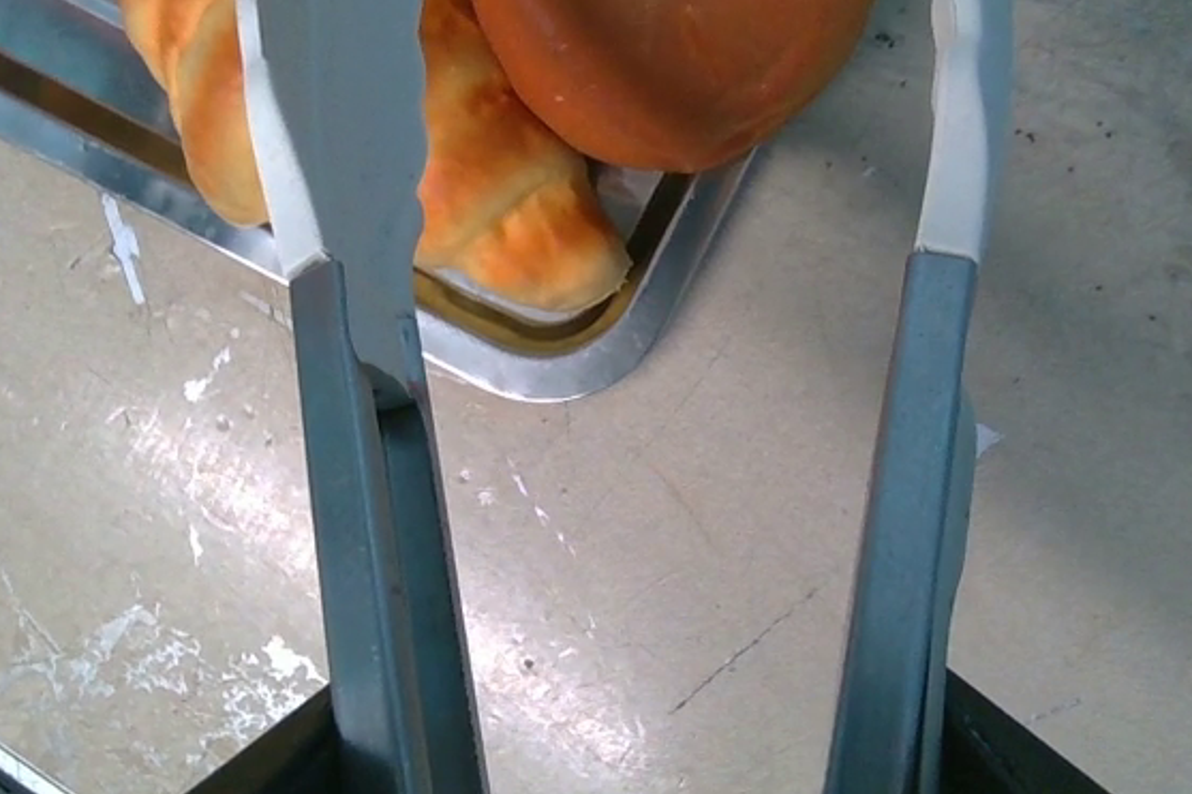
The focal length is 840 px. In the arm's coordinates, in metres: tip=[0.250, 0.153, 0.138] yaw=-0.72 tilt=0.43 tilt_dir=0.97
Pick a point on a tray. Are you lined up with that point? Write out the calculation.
Tray: at (591, 352)
Going straight down, the gripper lands at: (676, 511)
Offset right in the picture ≈ -0.022 m
Offset up in the picture ≈ 0.043 m
Picture right, in the arm's axes = (cos(yaw), sin(yaw)) = (cos(-0.72), sin(-0.72)) = (0.752, -0.659)
Picture up, in the arm's axes = (-sin(yaw), cos(yaw)) = (0.659, 0.752)
Move = offset right * picture right + offset up * picture up = -0.022 * (0.752, -0.659) + 0.043 * (0.659, 0.752) = (0.012, 0.047) m
Target = tip + move = (0.250, 0.153) + (0.012, 0.047) = (0.262, 0.200) m
Length of the move = sqrt(0.012^2 + 0.047^2) = 0.049 m
Lined up (within 0.02 m)? 0.049 >= 0.02, so no
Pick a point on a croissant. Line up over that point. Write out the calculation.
Croissant: at (482, 208)
Going straight down, the gripper lands at: (676, 511)
Offset right in the picture ≈ -0.043 m
Offset up in the picture ≈ 0.077 m
Picture right, in the arm's axes = (cos(yaw), sin(yaw)) = (cos(-0.72), sin(-0.72)) = (0.752, -0.659)
Picture up, in the arm's axes = (-sin(yaw), cos(yaw)) = (0.659, 0.752)
Move = offset right * picture right + offset up * picture up = -0.043 * (0.752, -0.659) + 0.077 * (0.659, 0.752) = (0.018, 0.086) m
Target = tip + move = (0.250, 0.153) + (0.018, 0.086) = (0.268, 0.239) m
Length of the move = sqrt(0.018^2 + 0.086^2) = 0.088 m
Lined up already (within 0.02 m)? 0.088 >= 0.02, so no
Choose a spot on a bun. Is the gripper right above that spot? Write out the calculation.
Bun: at (664, 16)
Going straight down, the gripper lands at: (676, 511)
Offset right in the picture ≈ 0.001 m
Offset up in the picture ≈ 0.106 m
Picture right, in the arm's axes = (cos(yaw), sin(yaw)) = (cos(-0.72), sin(-0.72)) = (0.752, -0.659)
Picture up, in the arm's axes = (-sin(yaw), cos(yaw)) = (0.659, 0.752)
Move = offset right * picture right + offset up * picture up = 0.001 * (0.752, -0.659) + 0.106 * (0.659, 0.752) = (0.071, 0.079) m
Target = tip + move = (0.250, 0.153) + (0.071, 0.079) = (0.321, 0.232) m
Length of the move = sqrt(0.071^2 + 0.079^2) = 0.106 m
Lined up (within 0.02 m)? 0.106 >= 0.02, so no
